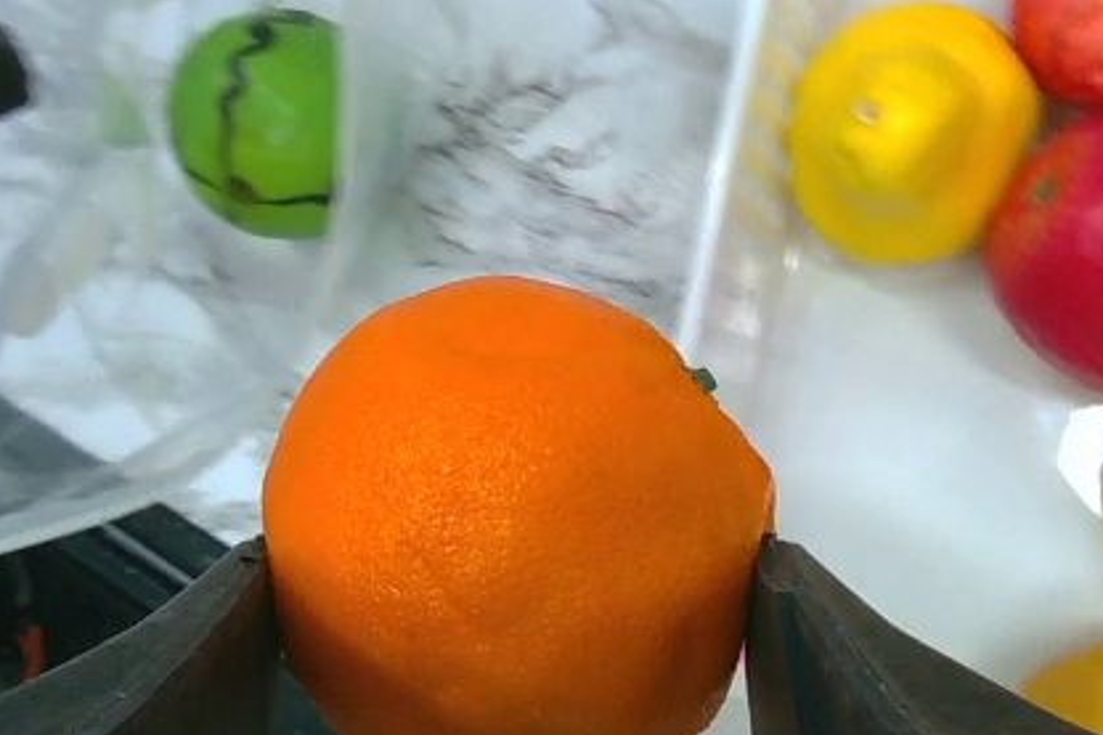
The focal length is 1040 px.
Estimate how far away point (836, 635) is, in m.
0.104
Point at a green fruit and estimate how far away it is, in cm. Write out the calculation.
Location: (255, 91)
Edges: (251, 14), (251, 232)
Apparent size = 232 - 14 = 218 px
Physical size ≈ 7.2 cm
Depth = focal length × physical size / apparent size = 1040 × 7.2 / 218 = 34.3 cm
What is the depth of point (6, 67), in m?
0.193
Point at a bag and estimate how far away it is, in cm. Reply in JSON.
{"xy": [78, 333], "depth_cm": 46.8}
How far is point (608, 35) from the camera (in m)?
0.381
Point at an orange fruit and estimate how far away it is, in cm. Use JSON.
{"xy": [521, 510], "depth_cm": 12.0}
